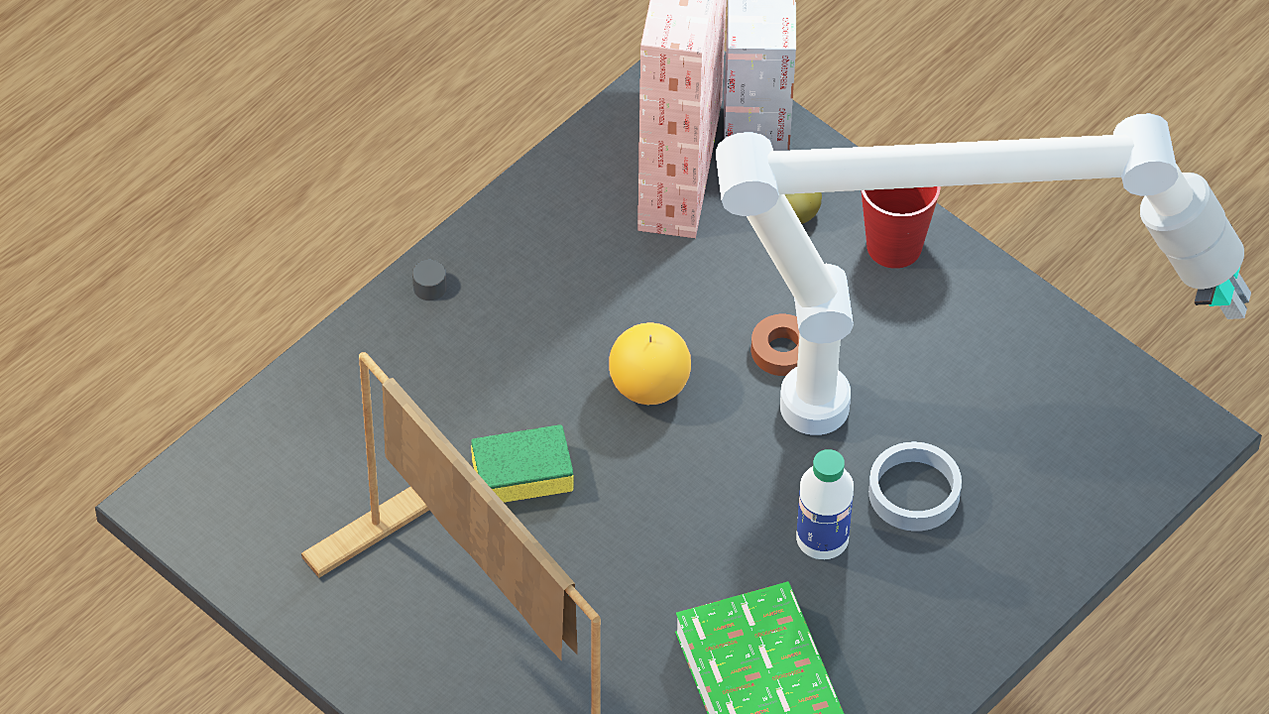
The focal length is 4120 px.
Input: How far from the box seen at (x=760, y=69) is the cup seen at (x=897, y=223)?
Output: 0.22 m.
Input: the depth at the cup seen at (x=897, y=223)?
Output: 4.23 m.
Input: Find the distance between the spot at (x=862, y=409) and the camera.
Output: 4.20 m.
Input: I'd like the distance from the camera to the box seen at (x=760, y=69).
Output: 4.26 m.
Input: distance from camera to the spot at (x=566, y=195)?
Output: 4.36 m.
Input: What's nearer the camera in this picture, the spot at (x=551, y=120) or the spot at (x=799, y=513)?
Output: The spot at (x=799, y=513).
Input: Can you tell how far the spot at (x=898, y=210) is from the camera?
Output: 4.32 m.
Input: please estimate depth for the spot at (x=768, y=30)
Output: 4.25 m.
